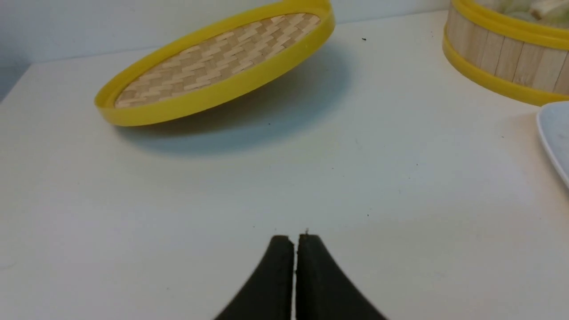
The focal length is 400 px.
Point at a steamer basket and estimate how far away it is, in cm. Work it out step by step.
Location: (506, 51)
Edge pixels: (496, 92), (519, 20)
Span in pixels = √((519 − 496)² + (92 − 20)²) = 76 px
Physical span ≈ 7.0 cm
Depth = focal length × physical span ÷ span in pixels = 400 × 7.0 ÷ 76 = 36.8 cm
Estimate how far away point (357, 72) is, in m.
0.462
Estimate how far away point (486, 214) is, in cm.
29.7
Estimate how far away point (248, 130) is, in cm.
39.9
